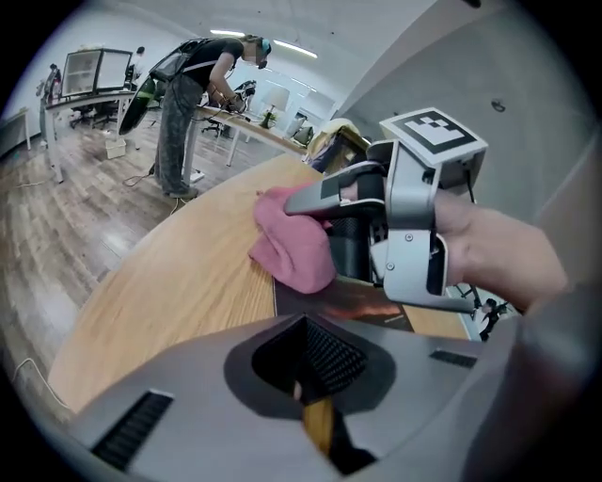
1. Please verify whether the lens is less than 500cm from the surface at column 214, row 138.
yes
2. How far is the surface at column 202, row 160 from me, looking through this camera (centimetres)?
around 162.5cm
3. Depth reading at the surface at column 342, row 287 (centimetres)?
around 16.3cm
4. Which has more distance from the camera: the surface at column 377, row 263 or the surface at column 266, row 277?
the surface at column 266, row 277
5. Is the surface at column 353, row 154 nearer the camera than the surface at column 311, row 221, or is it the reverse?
the surface at column 311, row 221
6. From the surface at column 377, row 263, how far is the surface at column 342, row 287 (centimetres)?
around 7.2cm
